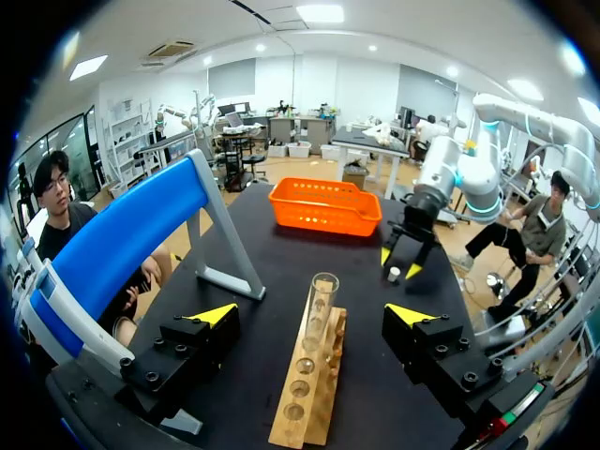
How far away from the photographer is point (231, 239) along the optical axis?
288 mm

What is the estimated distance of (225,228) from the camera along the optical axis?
277 mm

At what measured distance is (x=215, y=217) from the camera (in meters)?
0.265

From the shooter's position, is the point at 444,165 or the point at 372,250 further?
the point at 372,250

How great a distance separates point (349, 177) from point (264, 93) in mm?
3967

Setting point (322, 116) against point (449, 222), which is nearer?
point (449, 222)

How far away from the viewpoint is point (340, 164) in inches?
73.94

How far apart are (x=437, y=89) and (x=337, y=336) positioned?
236.94 inches

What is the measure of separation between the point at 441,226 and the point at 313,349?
2.344 m

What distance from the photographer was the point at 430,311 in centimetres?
33.9

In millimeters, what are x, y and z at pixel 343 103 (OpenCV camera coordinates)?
(845, -3262, 4131)

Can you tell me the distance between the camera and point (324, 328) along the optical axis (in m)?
0.223

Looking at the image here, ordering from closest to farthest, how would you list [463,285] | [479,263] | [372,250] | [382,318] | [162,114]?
[382,318]
[372,250]
[463,285]
[479,263]
[162,114]

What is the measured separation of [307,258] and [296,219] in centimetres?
11.9

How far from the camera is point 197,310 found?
324mm

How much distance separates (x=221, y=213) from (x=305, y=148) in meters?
3.396

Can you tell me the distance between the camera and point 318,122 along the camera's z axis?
3.239 m

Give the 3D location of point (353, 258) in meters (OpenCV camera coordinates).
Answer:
(0.105, 0.056, 0.463)

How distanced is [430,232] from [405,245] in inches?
5.57

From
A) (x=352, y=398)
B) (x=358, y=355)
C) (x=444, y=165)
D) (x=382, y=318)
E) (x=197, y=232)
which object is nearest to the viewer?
(x=352, y=398)

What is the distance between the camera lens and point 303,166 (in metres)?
3.147

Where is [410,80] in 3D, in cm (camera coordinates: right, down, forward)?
(255.6, -393.3, 342.6)

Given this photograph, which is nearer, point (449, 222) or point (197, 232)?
point (197, 232)
